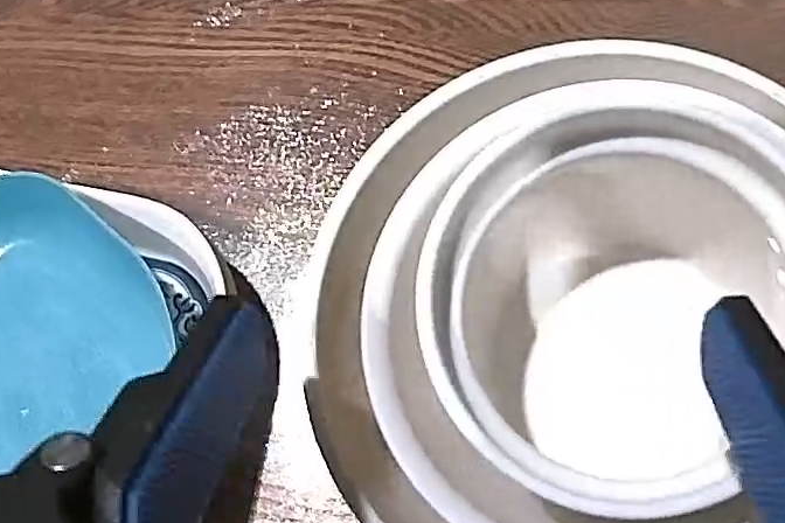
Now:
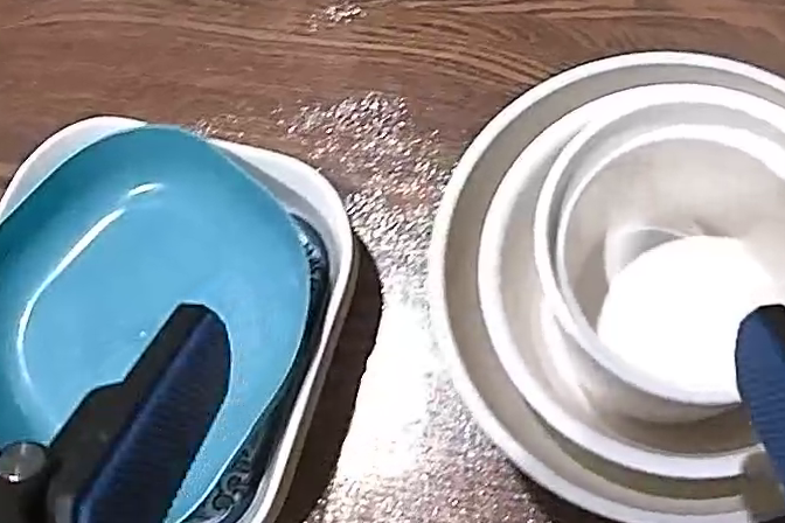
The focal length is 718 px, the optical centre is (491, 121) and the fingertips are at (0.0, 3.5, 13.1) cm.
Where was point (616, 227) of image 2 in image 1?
[538, 258]
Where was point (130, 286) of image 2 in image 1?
[6, 355]
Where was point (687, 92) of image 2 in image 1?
[614, 93]
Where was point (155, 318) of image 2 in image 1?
[32, 382]
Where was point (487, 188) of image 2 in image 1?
[374, 220]
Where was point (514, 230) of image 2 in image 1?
[397, 278]
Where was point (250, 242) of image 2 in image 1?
[115, 297]
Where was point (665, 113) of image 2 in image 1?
[588, 122]
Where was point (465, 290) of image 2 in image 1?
[346, 346]
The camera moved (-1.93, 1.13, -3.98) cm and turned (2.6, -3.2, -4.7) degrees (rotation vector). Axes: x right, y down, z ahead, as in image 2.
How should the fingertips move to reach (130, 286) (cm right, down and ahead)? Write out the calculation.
Match in image 1: (6, 355)
Lens distortion: too large to triangulate
Depth by eye: about 21.8 cm
Right of the camera: about -12.3 cm
Down from the camera: about 5.6 cm
Offset = (right, down, depth) - fingertips = (-12.3, 5.6, 21.8) - (0.0, 3.5, 13.1) = (-12.3, 2.1, 8.7) cm
Would closing now pinch that exact spot? no
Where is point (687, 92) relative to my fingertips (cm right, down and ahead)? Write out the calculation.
Match in image 1: (614, 93)
Lens distortion: small
Without the rotation = (614, 93) rotated by (-2.6, 3.2, 4.7) degrees = (656, 137)
Shift in y = 137 - 92 = 45 px
Pixels from centre = 137 - 121 = 16 px
Depth = (focal length * move down - pixels from centre * move ahead) / shift = (718 * 1.13 - 16 * (-3.98)) / 45 = (811.34 - (-63.68)) / 45 = 875.02 / 45 = 19.4 cm
Right of the camera = (x - centre x) * depth / focal length = (687 - 491) * 19.4 / 718 = 5.3 cm
Down from the camera = (y - centre y) * depth / focal length = (92 - 121) * 19.4 / 718 = -0.8 cm
Offset = (right, down, depth) - fingertips = (5.3, -0.8, 19.4) - (0.0, 3.5, 13.1) = (5.3, -4.3, 6.3) cm
Would closing now pinch that exact spot? no
